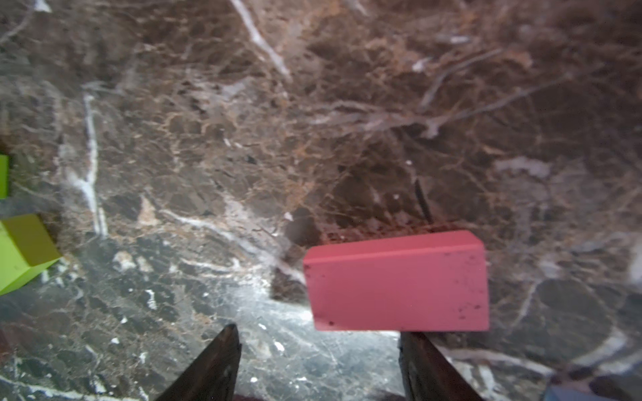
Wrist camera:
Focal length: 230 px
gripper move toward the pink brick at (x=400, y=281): 3 cm right, 3 cm up, 0 cm back
